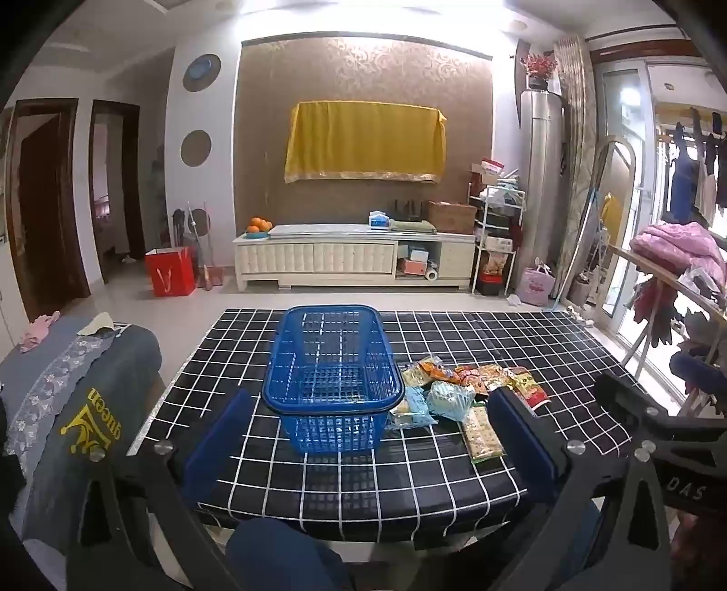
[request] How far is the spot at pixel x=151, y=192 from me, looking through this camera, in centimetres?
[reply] 180.5 centimetres
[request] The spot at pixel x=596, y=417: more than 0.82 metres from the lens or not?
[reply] no
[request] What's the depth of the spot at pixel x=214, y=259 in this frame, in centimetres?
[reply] 186.0 centimetres
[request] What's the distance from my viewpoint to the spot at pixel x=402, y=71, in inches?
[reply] 49.4 inches
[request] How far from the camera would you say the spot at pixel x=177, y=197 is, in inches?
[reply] 63.3 inches
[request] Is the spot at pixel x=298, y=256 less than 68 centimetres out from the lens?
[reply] no
